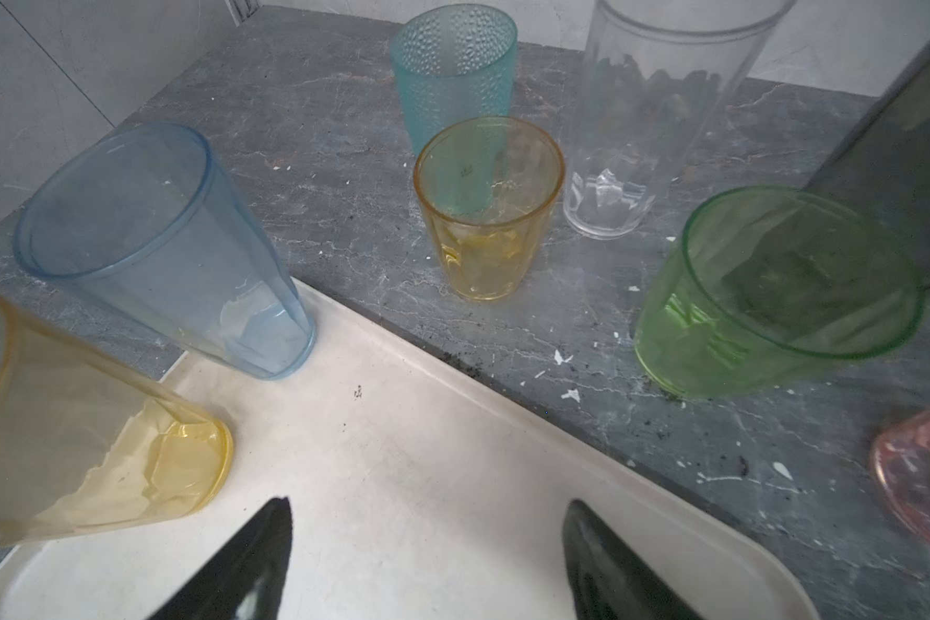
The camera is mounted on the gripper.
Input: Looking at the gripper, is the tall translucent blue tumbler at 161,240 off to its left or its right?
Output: left
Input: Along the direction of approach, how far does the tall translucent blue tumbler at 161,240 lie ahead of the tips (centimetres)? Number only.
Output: 6.7
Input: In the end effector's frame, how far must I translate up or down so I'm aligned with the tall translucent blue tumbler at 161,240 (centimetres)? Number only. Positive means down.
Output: -5.2
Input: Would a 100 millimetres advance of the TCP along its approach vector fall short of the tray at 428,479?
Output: No.
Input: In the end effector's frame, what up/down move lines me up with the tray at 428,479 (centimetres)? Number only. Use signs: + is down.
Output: 9.0
